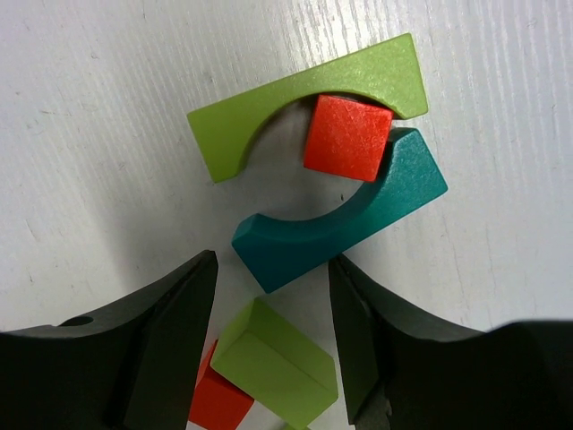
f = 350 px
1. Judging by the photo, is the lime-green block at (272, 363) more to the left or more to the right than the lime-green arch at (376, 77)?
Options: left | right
left
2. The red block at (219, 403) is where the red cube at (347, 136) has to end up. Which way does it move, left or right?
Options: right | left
left
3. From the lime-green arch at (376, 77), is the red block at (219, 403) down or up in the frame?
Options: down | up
down
